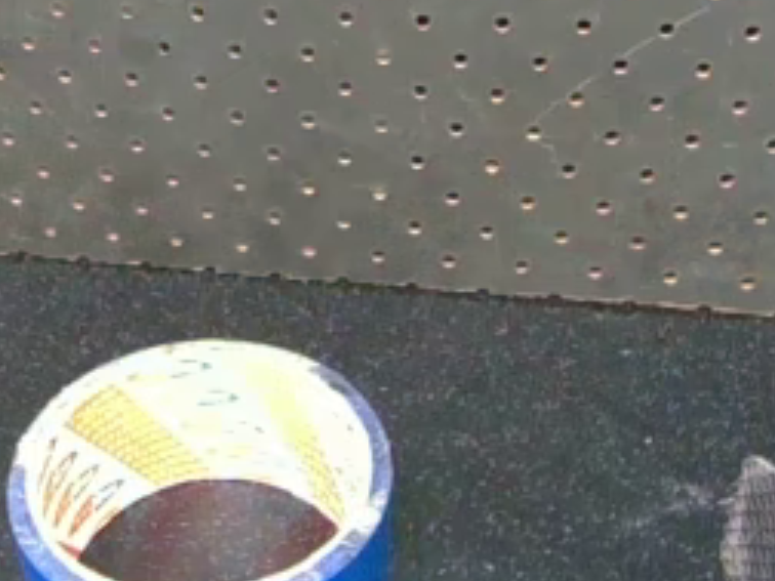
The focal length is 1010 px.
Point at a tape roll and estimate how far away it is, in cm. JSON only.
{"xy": [198, 493], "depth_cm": 30.0}
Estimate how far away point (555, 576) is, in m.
0.27
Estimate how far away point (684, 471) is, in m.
0.30
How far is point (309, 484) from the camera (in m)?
0.29
